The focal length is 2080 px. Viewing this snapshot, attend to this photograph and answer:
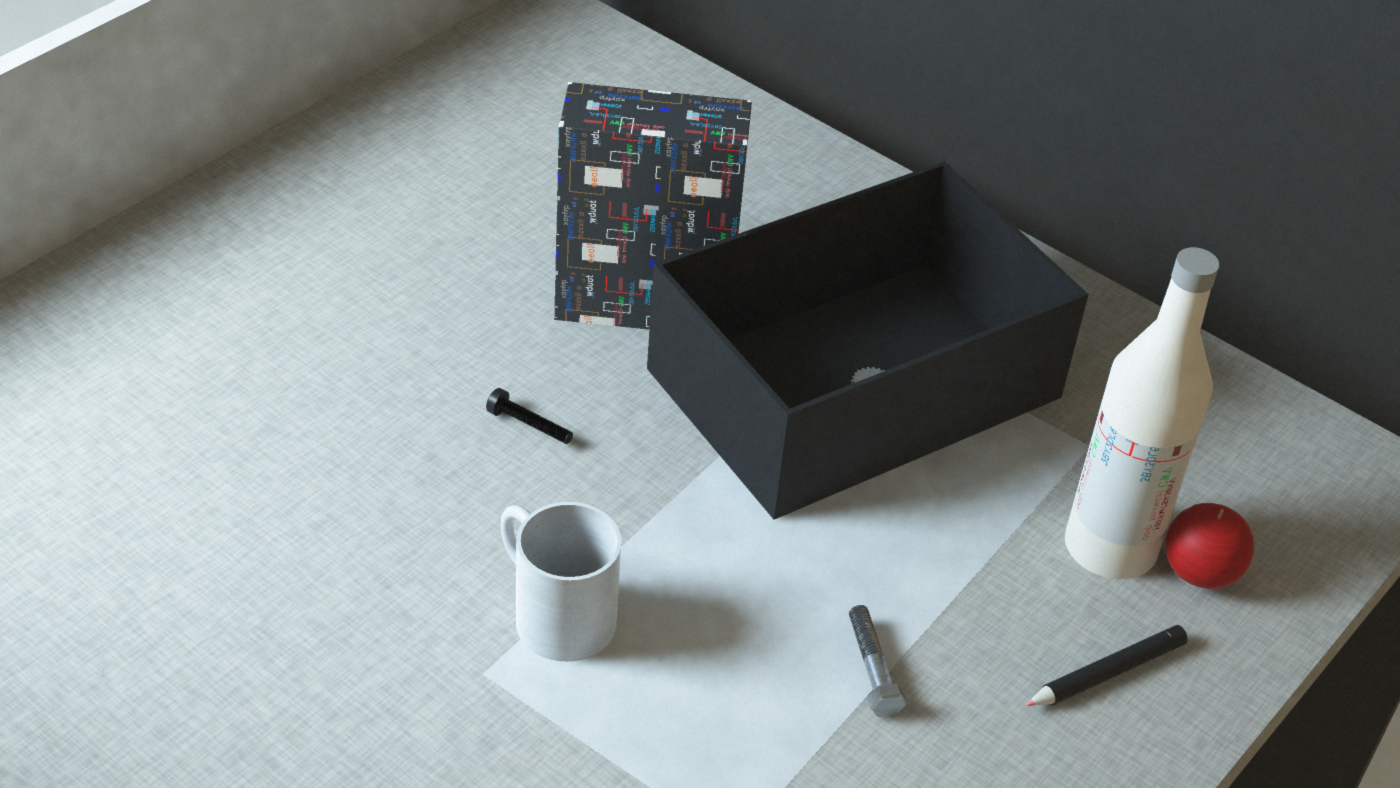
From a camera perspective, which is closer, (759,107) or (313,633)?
(313,633)

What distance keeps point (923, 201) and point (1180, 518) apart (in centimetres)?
38.7

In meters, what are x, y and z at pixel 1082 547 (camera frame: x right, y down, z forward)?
(0.304, 0.122, 1.656)

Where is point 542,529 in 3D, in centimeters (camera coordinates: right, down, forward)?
(-11.8, 10.1, 155.9)

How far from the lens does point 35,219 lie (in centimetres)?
182.0

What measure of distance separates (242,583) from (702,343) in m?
0.41

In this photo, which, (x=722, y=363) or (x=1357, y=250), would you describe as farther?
(x=1357, y=250)

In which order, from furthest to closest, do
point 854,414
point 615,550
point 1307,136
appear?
point 1307,136 → point 854,414 → point 615,550

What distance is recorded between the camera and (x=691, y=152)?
1.69 m

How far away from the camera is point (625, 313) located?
1821 mm

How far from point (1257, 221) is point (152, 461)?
1006 mm

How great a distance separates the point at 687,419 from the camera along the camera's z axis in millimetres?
1756

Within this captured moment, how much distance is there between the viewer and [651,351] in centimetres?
177.6

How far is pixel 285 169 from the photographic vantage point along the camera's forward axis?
6.428 feet

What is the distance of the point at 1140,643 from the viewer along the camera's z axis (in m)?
1.59

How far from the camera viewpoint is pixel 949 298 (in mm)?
1885

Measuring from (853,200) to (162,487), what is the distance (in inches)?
24.64
